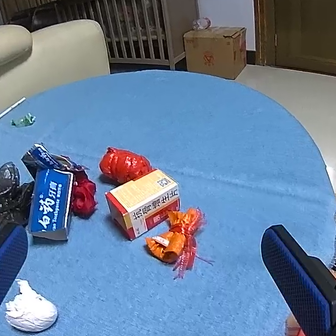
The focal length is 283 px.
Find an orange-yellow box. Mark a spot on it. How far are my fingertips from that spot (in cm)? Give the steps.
Where the fingertips would meet: pixel (144, 219), depth: about 12.9 cm
Orange-yellow box: pixel (142, 202), depth: about 32.5 cm
Ahead = object depth - fingertip depth = 32.5 - 12.9 = 19.6 cm
Right of the fingertips: about -0.1 cm
Down from the fingertips: about 3.4 cm
Straight-line distance = sqrt(ahead^2 + right^2 + down^2) = sqrt(19.6^2 + (-0.1)^2 + 3.4^2) = 19.9 cm
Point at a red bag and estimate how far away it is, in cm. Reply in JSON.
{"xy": [125, 165], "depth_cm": 40.5}
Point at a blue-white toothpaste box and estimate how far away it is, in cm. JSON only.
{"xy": [52, 208], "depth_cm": 33.6}
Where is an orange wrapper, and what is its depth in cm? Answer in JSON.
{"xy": [177, 237], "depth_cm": 30.0}
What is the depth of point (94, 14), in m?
2.29
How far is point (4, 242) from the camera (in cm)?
8.8
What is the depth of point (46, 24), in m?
3.15
